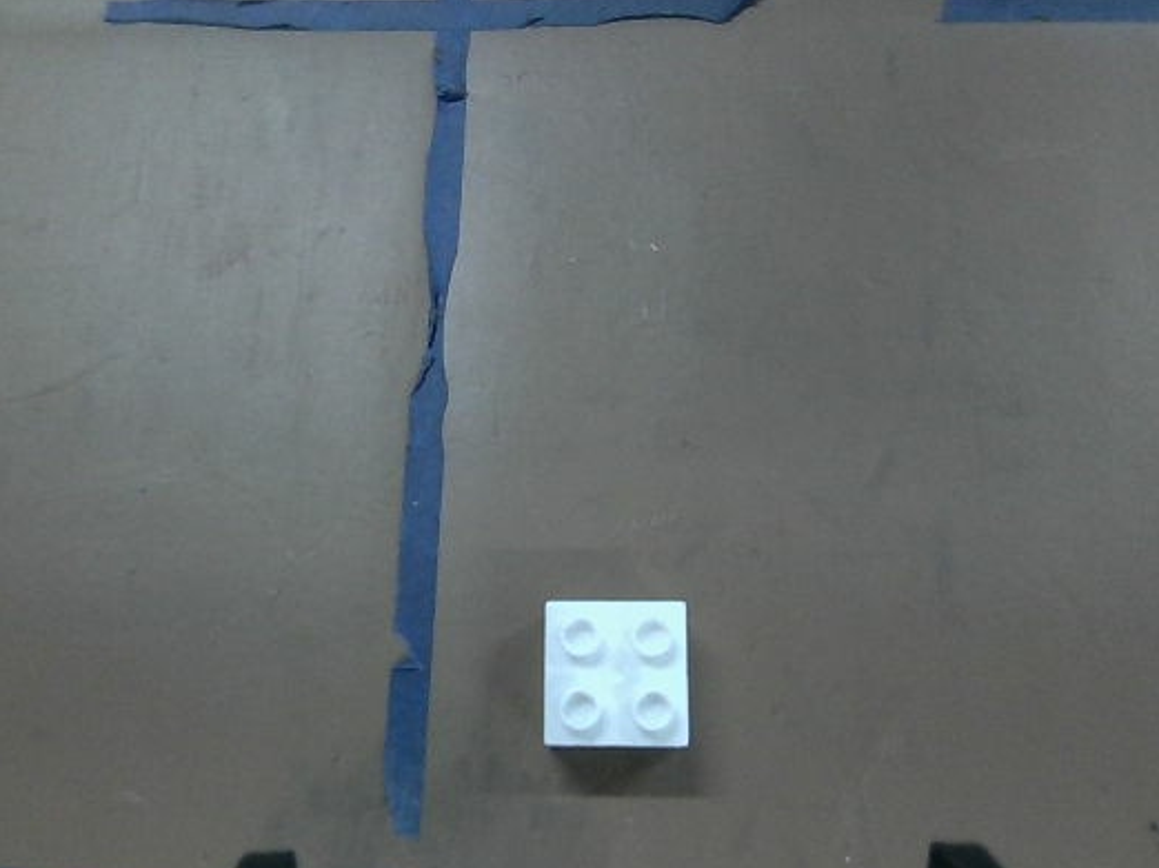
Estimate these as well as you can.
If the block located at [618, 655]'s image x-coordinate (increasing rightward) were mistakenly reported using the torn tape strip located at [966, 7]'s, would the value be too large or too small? too large
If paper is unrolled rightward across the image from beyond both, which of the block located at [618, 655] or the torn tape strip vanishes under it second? the torn tape strip
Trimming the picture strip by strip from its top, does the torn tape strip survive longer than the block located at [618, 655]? no
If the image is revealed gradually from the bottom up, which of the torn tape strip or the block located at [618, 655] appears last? the torn tape strip
